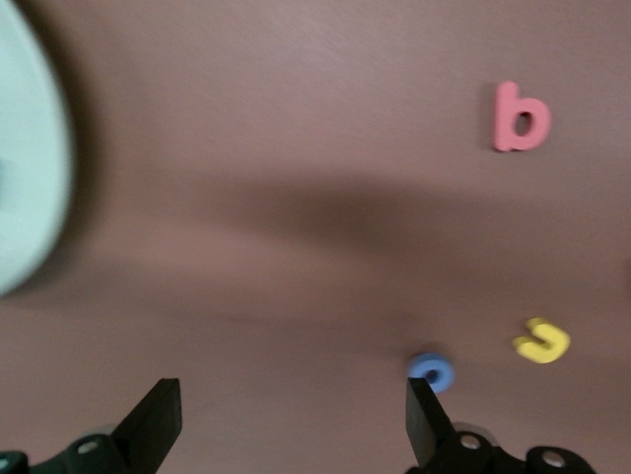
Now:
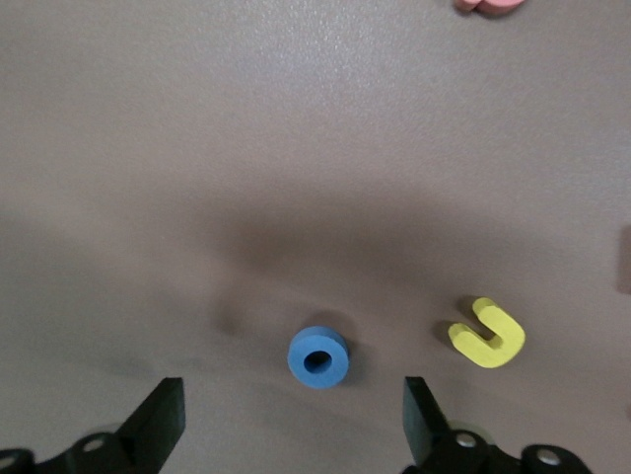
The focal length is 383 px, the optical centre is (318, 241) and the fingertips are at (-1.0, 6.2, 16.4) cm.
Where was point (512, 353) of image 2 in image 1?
[560, 351]
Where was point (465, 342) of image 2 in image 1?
[527, 349]
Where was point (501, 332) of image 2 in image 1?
[551, 339]
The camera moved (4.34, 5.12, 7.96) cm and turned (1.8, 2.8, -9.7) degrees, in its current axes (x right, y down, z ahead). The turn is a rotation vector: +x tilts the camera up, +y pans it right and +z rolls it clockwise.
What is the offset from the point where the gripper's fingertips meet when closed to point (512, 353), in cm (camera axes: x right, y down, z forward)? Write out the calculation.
Same point in image 1: (560, 351)
Lens distortion: small
With the camera's turn undone = (560, 351) rotated by (-1.8, -2.8, 9.7) degrees = (515, 398)
Disparity in y = 398 − 353 = 45 px
Pixels from centre = 398 − 241 = 157 px
Depth = (focal length × move down − pixels from centre × move ahead) ÷ disparity = (383 × 5.12 − 157 × 7.96) ÷ 45 = (1960.96 − 1249.72) ÷ 45 = 711.24 ÷ 45 = 15.8 cm
Right of the camera = (x − centre x) × depth ÷ focal length = (512 − 318) × 15.8 ÷ 383 = 8.0 cm
Down from the camera = (y − centre y) × depth ÷ focal length = (353 − 241) × 15.8 ÷ 383 = 4.6 cm
From the fingertips = (right, down, depth) − fingertips = (8.0, 4.6, 15.8) − (-1.0, 6.2, 16.4) = (9.0, -1.6, -0.6) cm
Between the fingers? no
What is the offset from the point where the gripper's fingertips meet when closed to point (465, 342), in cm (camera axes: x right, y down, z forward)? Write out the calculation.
Same point in image 1: (527, 349)
Lens distortion: small
With the camera's turn undone = (527, 349) rotated by (-1.8, -2.8, 9.7) degrees = (484, 391)
Disparity in y = 391 − 342 = 49 px
Pixels from centre = 391 − 241 = 150 px
Depth = (focal length × move down − pixels from centre × move ahead) ÷ disparity = (383 × 5.12 − 150 × 7.96) ÷ 49 = (1960.96 − 1194) ÷ 49 = 766.96 ÷ 49 = 15.7 cm
Right of the camera = (x − centre x) × depth ÷ focal length = (465 − 318) × 15.7 ÷ 383 = 6.0 cm
Down from the camera = (y − centre y) × depth ÷ focal length = (342 − 241) × 15.7 ÷ 383 = 4.1 cm
From the fingertips = (right, down, depth) − fingertips = (6.0, 4.1, 15.7) − (-1.0, 6.2, 16.4) = (7.0, -2.1, -0.7) cm
Between the fingers? no
